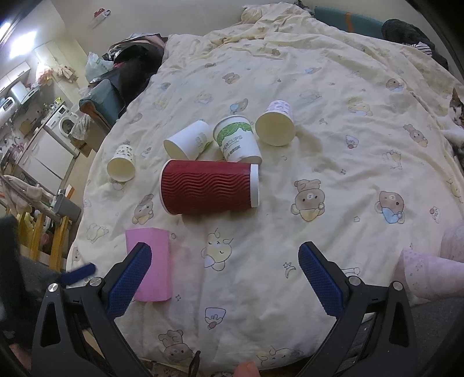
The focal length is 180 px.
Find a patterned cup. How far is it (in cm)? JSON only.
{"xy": [192, 187], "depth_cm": 22.6}
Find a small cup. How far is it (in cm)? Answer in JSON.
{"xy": [121, 166], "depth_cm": 35.7}
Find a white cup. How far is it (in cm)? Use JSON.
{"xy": [232, 134], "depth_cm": 27.0}
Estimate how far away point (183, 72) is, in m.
0.605
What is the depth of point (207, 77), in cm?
52.7
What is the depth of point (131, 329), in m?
0.184
